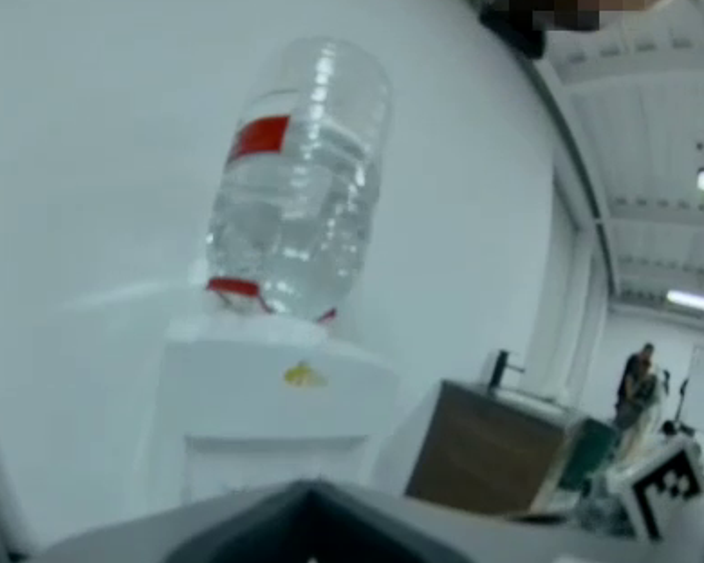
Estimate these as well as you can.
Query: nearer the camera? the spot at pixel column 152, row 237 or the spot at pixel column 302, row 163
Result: Measured from the camera, the closer of the spot at pixel column 152, row 237 and the spot at pixel column 302, row 163 is the spot at pixel column 302, row 163.
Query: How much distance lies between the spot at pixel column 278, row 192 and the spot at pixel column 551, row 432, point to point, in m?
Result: A string stretched from the spot at pixel column 278, row 192 to the spot at pixel column 551, row 432 would measure 0.929 m.
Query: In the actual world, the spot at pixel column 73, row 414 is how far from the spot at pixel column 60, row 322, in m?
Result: The direct distance between the spot at pixel column 73, row 414 and the spot at pixel column 60, row 322 works out to 0.173 m.
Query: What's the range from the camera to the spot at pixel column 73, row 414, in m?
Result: The camera is separated from the spot at pixel column 73, row 414 by 0.293 m.
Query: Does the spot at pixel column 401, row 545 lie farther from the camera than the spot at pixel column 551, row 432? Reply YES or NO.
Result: NO.
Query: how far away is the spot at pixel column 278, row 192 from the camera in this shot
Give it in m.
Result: From where the picture was taken, the spot at pixel column 278, row 192 is about 0.319 m away.
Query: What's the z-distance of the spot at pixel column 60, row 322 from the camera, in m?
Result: The range from the camera to the spot at pixel column 60, row 322 is 0.302 m.
